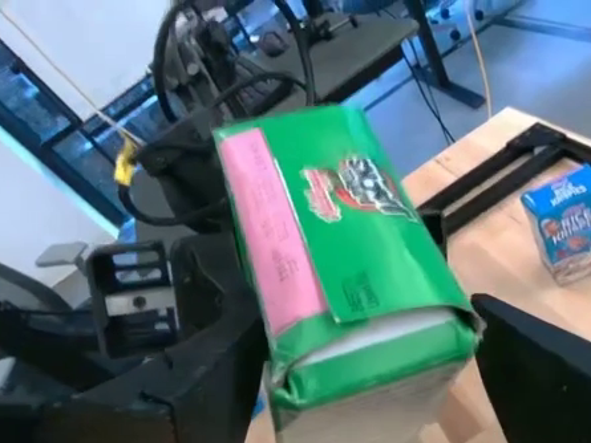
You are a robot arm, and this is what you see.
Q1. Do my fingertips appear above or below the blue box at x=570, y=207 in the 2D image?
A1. below

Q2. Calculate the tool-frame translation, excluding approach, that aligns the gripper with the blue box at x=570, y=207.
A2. right by 23.5 centimetres / down by 6.6 centimetres

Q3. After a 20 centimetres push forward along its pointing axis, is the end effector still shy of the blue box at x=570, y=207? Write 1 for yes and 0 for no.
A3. 1

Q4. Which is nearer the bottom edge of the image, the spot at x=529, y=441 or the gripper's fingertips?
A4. the spot at x=529, y=441

